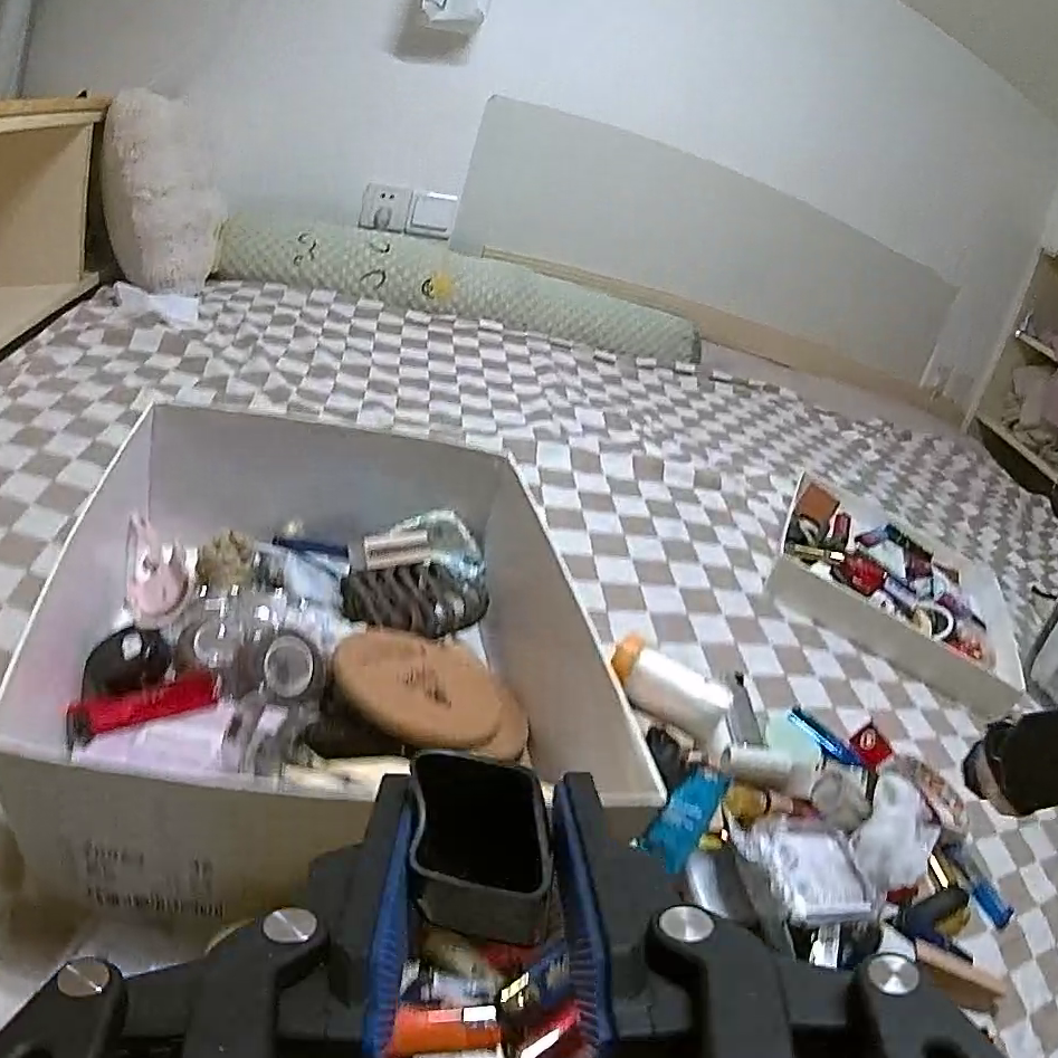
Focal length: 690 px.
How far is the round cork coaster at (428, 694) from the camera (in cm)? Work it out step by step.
Physical span ≈ 9.4 cm
Edge pixels: (334, 670), (500, 712)
Apparent span = sqrt((500 - 334)^2 + (712 - 670)^2) = 171 px
Depth = focal length * physical span / apparent span = 690 * 9.4 / 171 = 37.9 cm
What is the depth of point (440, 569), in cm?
48.2
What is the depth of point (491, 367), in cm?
93.7
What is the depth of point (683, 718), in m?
0.45
